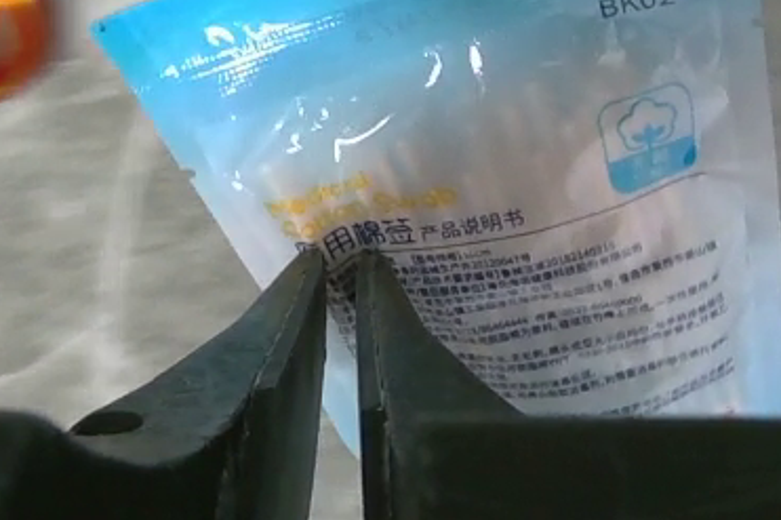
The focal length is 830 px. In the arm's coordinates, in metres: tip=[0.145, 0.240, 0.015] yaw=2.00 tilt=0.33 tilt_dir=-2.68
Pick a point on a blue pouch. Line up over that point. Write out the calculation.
Blue pouch: at (497, 85)
Going straight down, the gripper lands at: (343, 269)
Gap right in the image ≈ 0.024 m
Gap up in the image ≈ 0.040 m
Image right, in the arm's axes = (cos(yaw), sin(yaw)) = (cos(2.00), sin(2.00)) = (-0.416, 0.909)
Image up, in the arm's axes = (-sin(yaw), cos(yaw)) = (-0.909, -0.416)
Move = gap right × image right + gap up × image up = 0.024 × (-0.416, 0.909) + 0.040 × (-0.909, -0.416) = (-0.046, 0.005) m
Goal = tip + move = (0.145, 0.240) + (-0.046, 0.005) = (0.099, 0.245) m
Distance to move = √((-0.046)² + 0.005²) = 0.046 m
Lined up before moving (within 0.02 m)? 0.046 ≥ 0.02, so no
